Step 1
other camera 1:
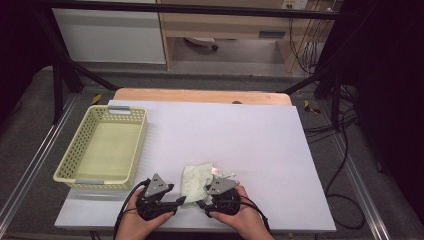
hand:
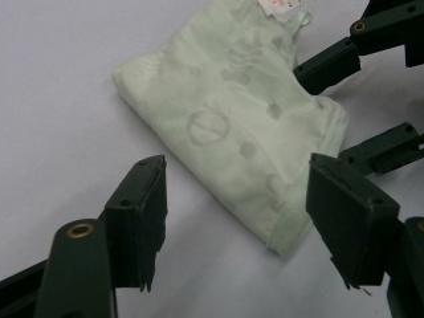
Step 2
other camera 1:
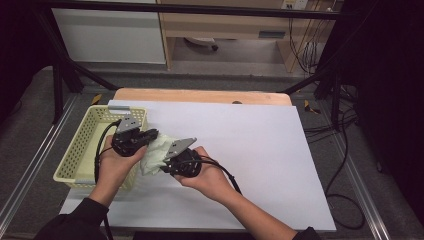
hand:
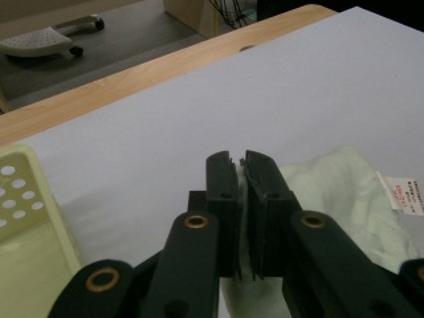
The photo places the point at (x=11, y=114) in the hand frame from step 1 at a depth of 158 millimetres.
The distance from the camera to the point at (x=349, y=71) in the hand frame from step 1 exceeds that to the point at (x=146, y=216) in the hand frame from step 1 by 94 millimetres.
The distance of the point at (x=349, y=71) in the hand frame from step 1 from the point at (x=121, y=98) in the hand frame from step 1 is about 135 millimetres.
